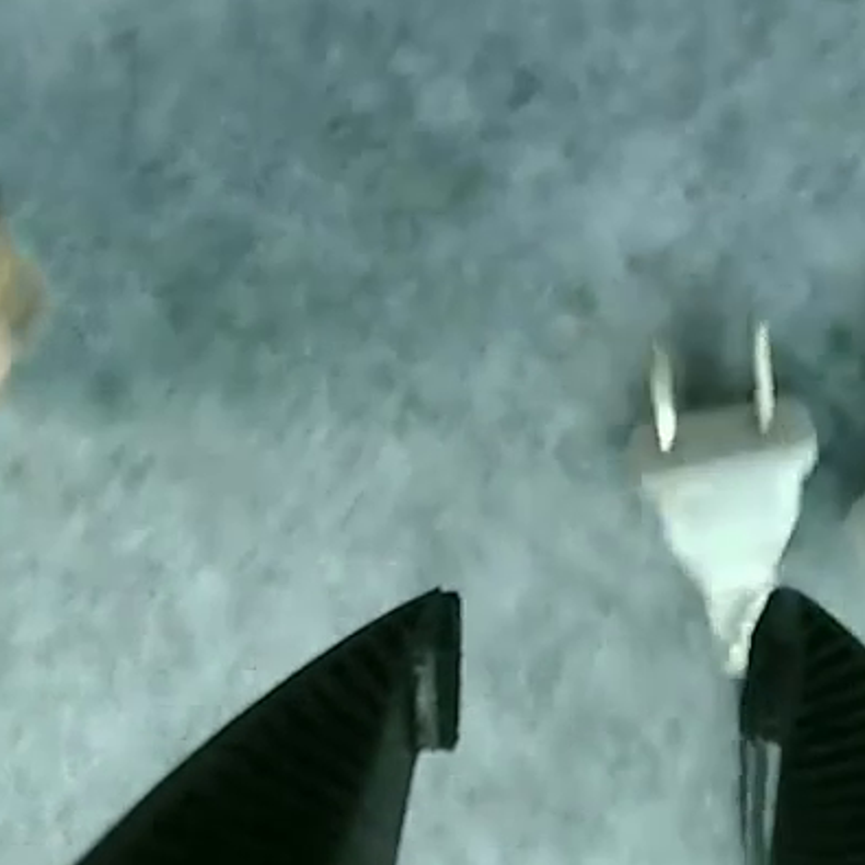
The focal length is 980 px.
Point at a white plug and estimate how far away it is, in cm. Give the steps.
Location: (719, 476)
Opposite edges: (659, 528), (817, 451)
Span in pixels = √((817 − 659)² + (528 − 451)²) = 176 px
Physical span ≈ 2.5 cm
Depth = focal length × physical span ÷ span in pixels = 980 × 2.5 ÷ 176 = 13.9 cm
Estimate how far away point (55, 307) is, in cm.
13.6
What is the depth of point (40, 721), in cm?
16.6
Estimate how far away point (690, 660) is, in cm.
15.8
